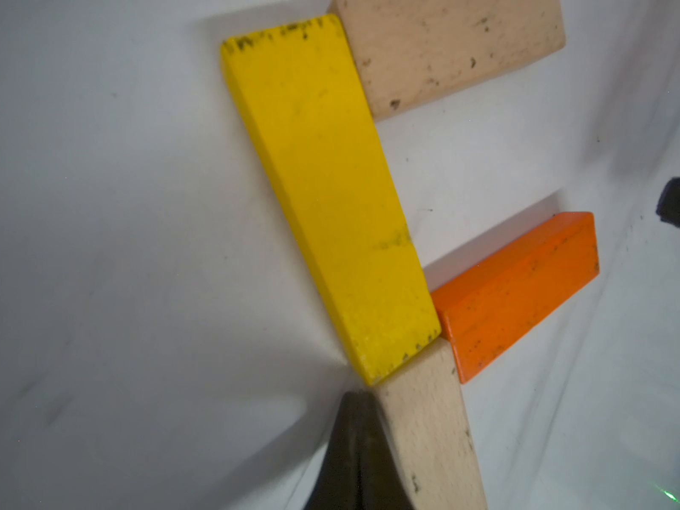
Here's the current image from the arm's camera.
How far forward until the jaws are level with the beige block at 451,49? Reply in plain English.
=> Projected onto the approach axis, the distance from the fingertips to the beige block at 451,49 comes to 3.6 centimeters.
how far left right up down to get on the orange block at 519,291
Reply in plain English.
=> Aligning the claw with the orange block at 519,291 in the end effector's frame takes 6.0 centimeters right and 2.6 centimeters up.
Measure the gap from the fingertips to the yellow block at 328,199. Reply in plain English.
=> Distance from the fingertips to the yellow block at 328,199: 6.7 centimeters.
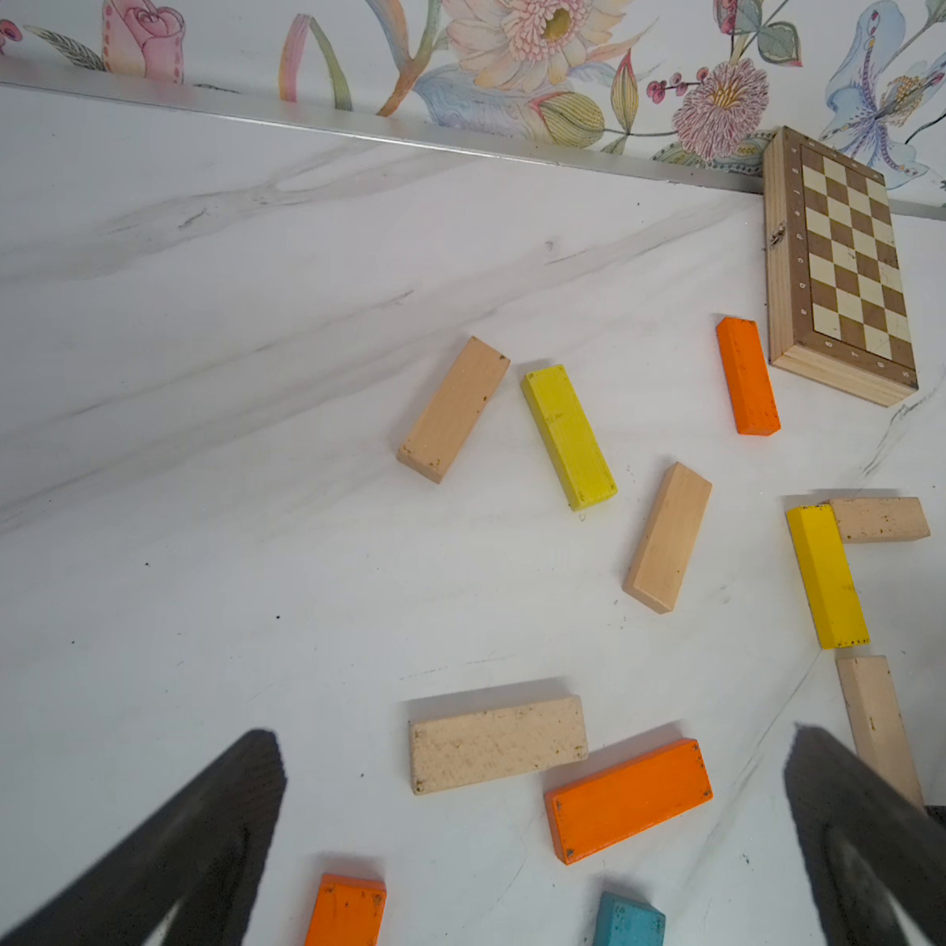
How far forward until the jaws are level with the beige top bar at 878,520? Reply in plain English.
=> Projected onto the approach axis, the distance from the fingertips to the beige top bar at 878,520 comes to 26.6 centimeters.
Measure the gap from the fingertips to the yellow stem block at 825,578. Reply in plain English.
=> Distance from the fingertips to the yellow stem block at 825,578: 32.7 centimeters.
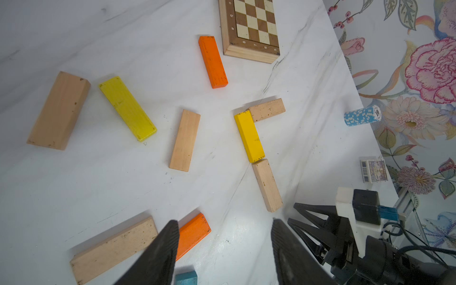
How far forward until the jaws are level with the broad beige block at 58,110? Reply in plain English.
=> Projected onto the approach axis, the distance from the fingertips to the broad beige block at 58,110 comes to 12.4 centimeters.
